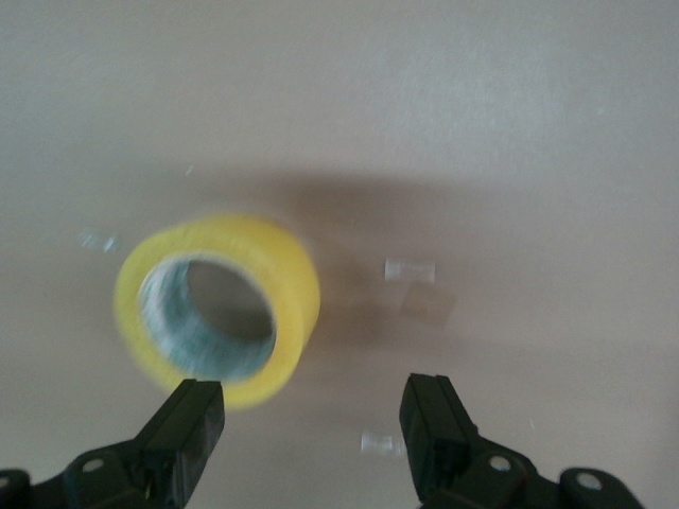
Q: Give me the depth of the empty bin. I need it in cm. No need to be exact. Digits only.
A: no empty bin in view
Q: Which of the tape and pixel column 417, row 118 is at the front, depth-wise?
A: pixel column 417, row 118
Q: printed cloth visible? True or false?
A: false
